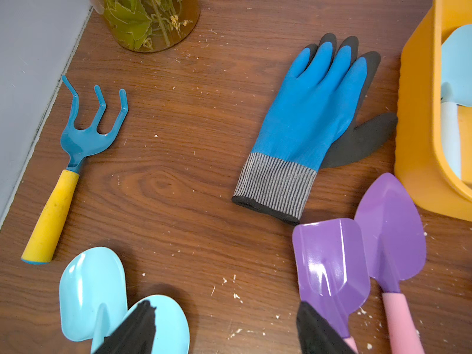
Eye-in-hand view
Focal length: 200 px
[request] In this image, which way should the gripper move vertically to get farther from the blue glove? Answer up or down.
[reply] Down.
[request] To put the purple shovel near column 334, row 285 at the blue glove, which way in the frame must it move? Answer with up or down.
[reply] Up.
[request] As seen in the picture, which way should the gripper move horizontally to close the gap between itself and the blue glove?
[reply] Right.
[request] To line up sideways with the purple shovel, should the gripper move to the left or to the right?
[reply] Right.
